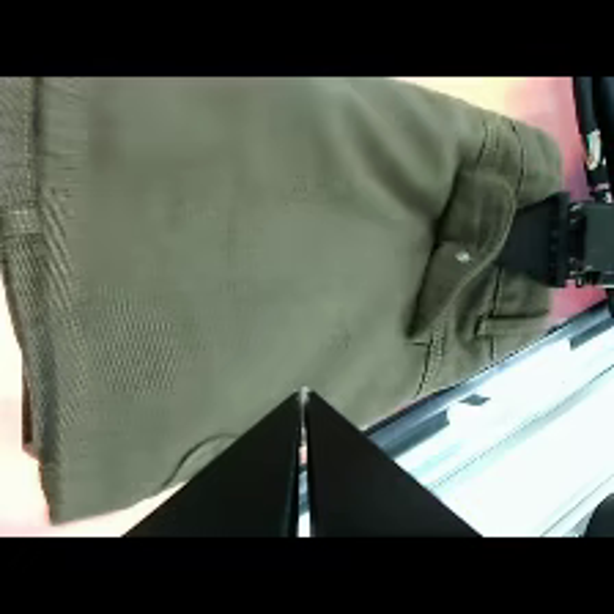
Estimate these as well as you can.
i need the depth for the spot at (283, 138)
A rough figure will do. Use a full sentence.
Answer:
The camera is separated from the spot at (283, 138) by 329 mm.
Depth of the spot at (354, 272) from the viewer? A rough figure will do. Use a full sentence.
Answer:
The depth of the spot at (354, 272) is 383 mm.
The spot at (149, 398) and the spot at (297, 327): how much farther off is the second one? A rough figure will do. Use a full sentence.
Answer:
The additional distance from the camera to the spot at (297, 327), beyond the spot at (149, 398), is 53 mm.
